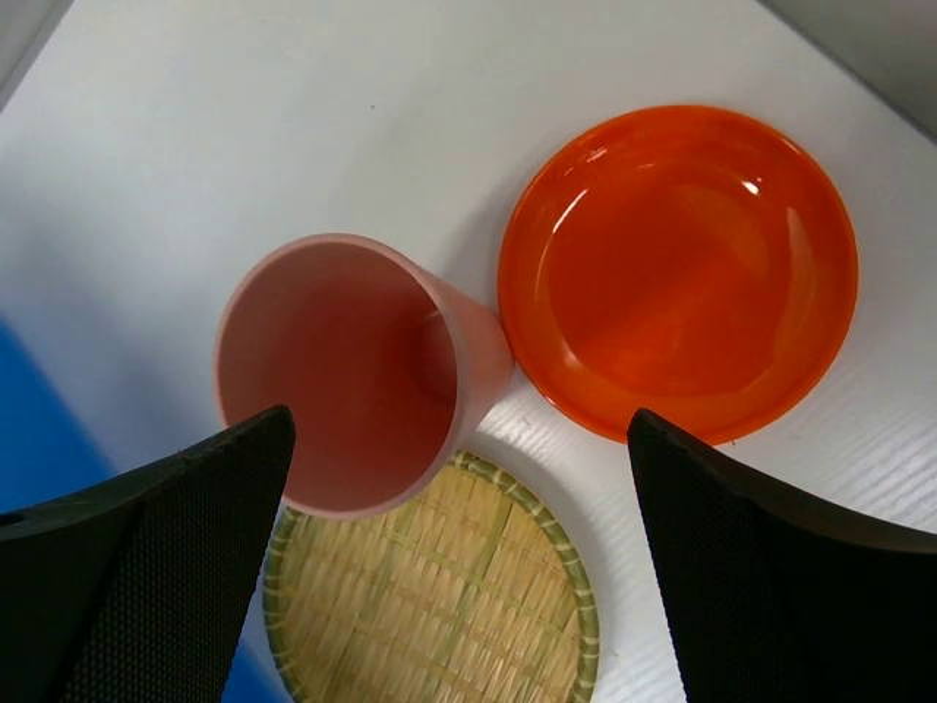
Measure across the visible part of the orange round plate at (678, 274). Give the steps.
Physical span ≈ 15.1 cm
Edges: (500, 268), (857, 279)
Span in pixels = √((857 - 500)² + (279 - 268)²) = 357 px
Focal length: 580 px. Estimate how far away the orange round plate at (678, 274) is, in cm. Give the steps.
Distance = focal length · physical span / span in pixels = 580 · 15.1 / 357 = 24.5 cm
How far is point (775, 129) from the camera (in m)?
0.239
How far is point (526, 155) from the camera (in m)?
0.285
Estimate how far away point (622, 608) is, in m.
0.278
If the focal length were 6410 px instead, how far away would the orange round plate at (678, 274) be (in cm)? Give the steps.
Distance = focal length · physical span / span in pixels = 6410 · 15.1 / 357 = 271.1 cm
